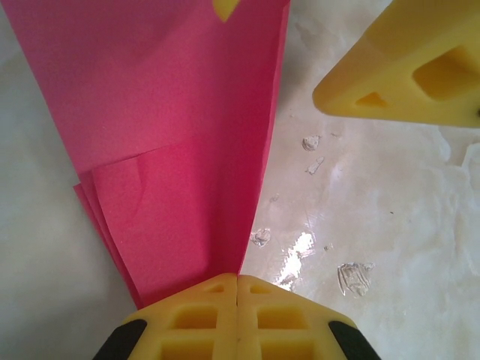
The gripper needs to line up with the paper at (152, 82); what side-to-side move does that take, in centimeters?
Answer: left: 3.1
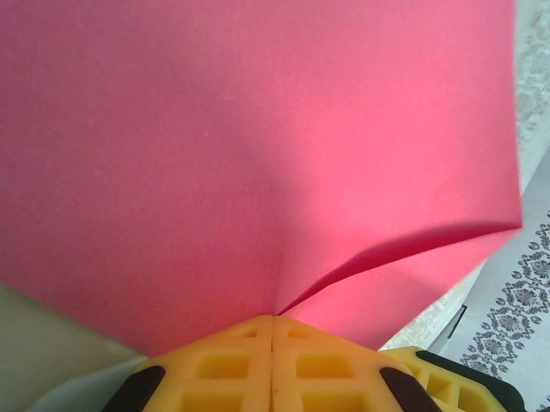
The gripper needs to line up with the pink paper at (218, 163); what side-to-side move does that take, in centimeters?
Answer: left: 1.2
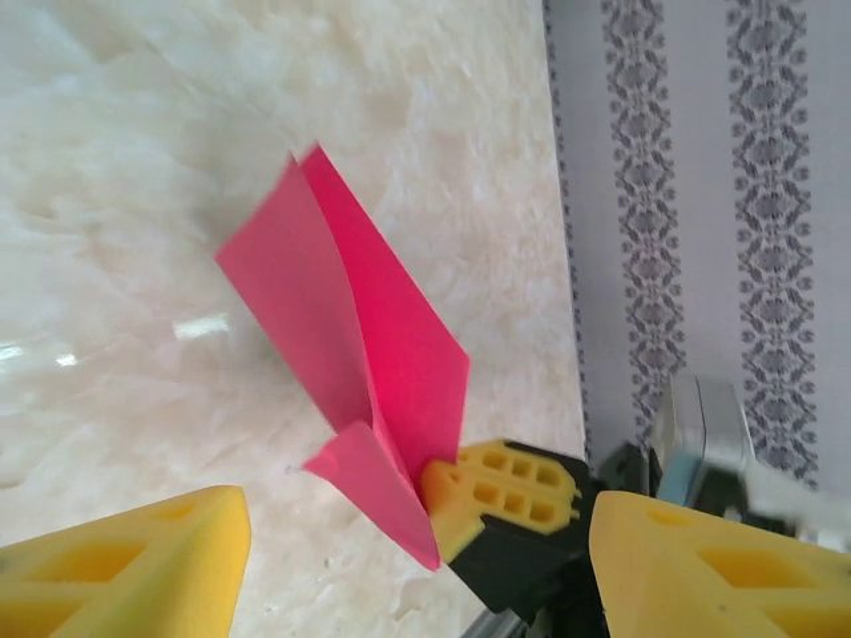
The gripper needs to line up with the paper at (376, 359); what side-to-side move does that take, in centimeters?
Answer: left: 1.6
